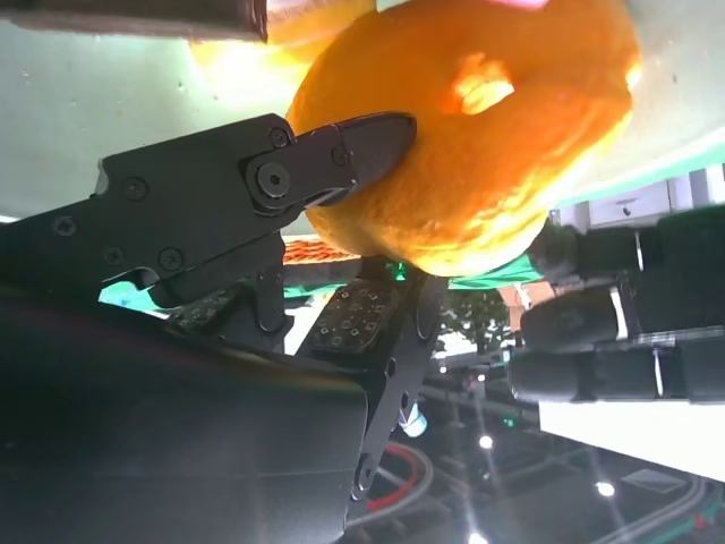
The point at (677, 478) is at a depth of 4.04 m.
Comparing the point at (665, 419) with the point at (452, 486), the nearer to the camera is the point at (665, 419).
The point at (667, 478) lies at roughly 4.12 m from the camera.
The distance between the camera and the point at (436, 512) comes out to 4.67 m.
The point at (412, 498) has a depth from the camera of 5.09 m.
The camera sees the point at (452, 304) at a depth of 4.77 m.
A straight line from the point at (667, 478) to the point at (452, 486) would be 2.19 m long.
